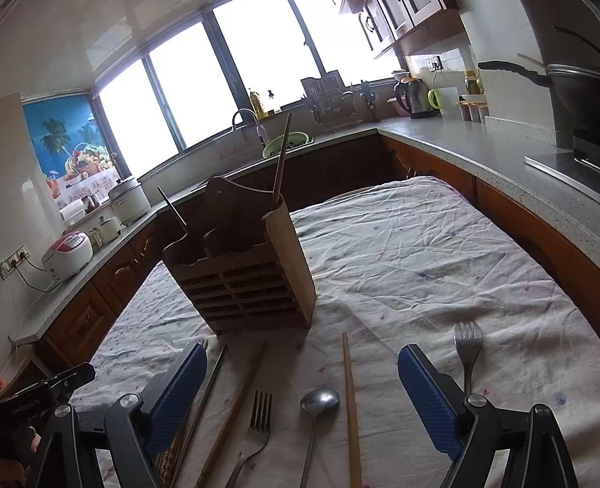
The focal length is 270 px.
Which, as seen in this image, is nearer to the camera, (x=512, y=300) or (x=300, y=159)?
(x=512, y=300)

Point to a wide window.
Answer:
(226, 76)

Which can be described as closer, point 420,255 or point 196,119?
point 420,255

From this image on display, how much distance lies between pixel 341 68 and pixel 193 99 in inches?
48.04

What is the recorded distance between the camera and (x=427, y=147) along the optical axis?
667mm

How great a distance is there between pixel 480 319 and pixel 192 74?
2432 mm

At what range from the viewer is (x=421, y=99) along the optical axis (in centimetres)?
118.7

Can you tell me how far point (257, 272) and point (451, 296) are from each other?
0.211 m

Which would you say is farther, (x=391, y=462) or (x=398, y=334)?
(x=398, y=334)

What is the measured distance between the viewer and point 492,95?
23.66 inches

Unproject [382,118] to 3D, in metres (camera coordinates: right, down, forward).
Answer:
(0.542, -0.849, 1.584)

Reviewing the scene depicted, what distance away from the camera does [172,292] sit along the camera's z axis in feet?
1.646

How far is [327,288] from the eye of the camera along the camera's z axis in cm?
34.4

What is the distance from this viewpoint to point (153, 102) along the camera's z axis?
6.110 ft

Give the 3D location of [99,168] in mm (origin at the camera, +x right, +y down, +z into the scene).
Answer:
(-1777, -733, 1813)

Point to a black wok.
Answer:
(588,93)

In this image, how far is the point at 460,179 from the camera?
54.3cm

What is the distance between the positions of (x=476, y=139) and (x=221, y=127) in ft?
6.358

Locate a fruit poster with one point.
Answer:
(75, 149)

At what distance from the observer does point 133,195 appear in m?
1.575
